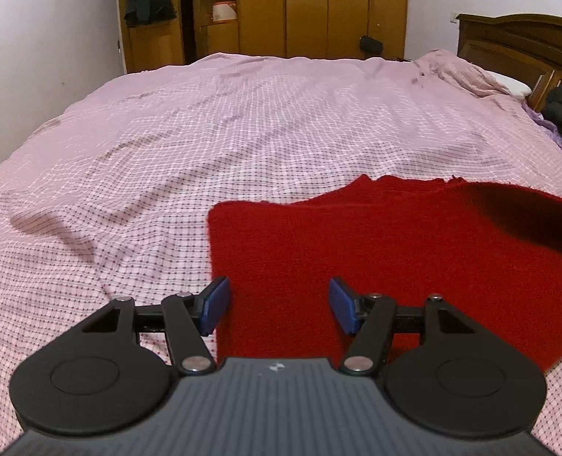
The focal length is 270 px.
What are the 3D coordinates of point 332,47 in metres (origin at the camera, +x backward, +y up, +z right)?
(-2.124, 1.658, 0.480)

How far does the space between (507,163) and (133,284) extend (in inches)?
22.46

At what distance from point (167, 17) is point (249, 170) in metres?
2.79

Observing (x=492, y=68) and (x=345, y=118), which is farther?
(x=492, y=68)

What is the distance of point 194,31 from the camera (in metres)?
2.27

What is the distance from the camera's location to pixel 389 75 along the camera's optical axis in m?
0.92

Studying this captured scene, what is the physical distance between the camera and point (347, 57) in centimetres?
219.2

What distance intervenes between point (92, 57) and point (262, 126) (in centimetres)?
269.7

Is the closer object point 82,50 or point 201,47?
point 82,50

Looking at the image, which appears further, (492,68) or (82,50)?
(82,50)

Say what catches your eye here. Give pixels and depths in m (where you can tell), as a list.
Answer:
- red knit garment (389, 252)
- bed (242, 127): 0.427 m
- headboard (518, 36)

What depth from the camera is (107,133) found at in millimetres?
437

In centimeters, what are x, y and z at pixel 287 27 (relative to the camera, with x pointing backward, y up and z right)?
(-197.5, 177.1, 6.3)

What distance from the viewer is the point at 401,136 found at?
39.1 centimetres

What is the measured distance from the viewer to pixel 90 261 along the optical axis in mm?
210

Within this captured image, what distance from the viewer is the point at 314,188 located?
29.5 centimetres

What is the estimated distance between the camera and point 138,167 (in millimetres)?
324

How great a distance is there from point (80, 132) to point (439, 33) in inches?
96.60
